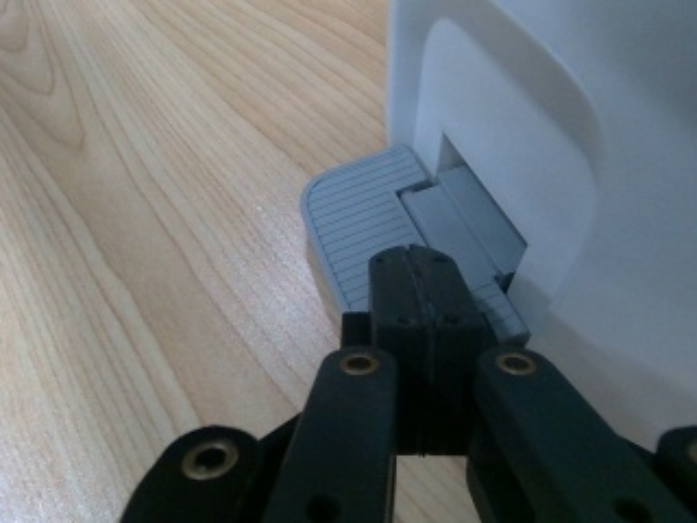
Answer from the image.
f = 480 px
<question>Estimate the camera's range to the surface at [695, 251].</question>
<answer>2.4 inches</answer>
<question>Is the grey ribbed foot pedal at pixel [364, 212] less than 1.9 inches away from where the picture was taken?</question>
<answer>no</answer>
<question>does the surface at [203, 151] sit closer to the lens than the surface at [260, 395] does</question>
<answer>no</answer>
